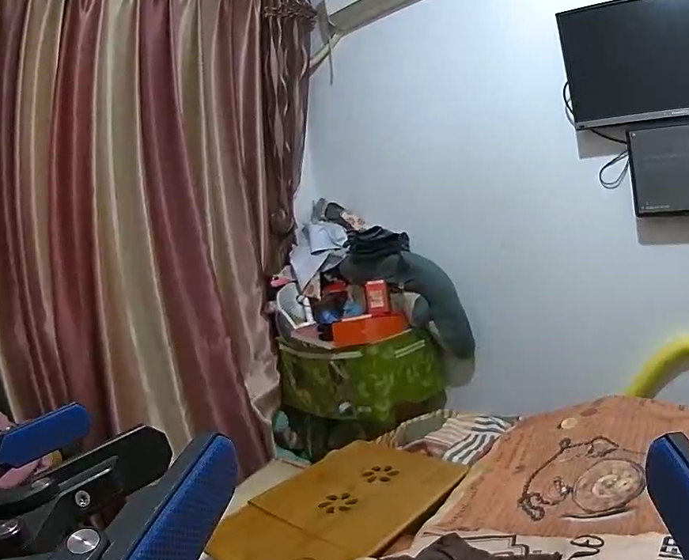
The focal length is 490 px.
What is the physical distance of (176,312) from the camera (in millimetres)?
1807

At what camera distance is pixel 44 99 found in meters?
1.527

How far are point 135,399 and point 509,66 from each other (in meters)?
1.831

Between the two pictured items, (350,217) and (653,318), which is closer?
(653,318)

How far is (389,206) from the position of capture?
2.152 m

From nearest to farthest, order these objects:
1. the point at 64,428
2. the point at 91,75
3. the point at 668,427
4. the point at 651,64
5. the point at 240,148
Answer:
the point at 64,428 < the point at 668,427 < the point at 651,64 < the point at 91,75 < the point at 240,148

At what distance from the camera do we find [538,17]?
1.533 m

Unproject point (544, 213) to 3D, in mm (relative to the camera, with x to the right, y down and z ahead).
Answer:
(714, -249, 1651)

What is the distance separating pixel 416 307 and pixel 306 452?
0.904 meters

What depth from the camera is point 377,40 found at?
2081 mm

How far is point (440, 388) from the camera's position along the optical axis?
6.546 ft

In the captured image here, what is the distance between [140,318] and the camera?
1697 mm

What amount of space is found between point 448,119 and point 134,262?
134.2 centimetres

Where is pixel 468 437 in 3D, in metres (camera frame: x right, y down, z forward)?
(0.308, 0.401, 1.171)

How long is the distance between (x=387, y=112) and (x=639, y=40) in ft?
3.720

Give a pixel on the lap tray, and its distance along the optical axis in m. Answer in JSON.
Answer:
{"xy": [335, 510], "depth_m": 0.885}

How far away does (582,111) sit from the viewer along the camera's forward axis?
142.5 cm
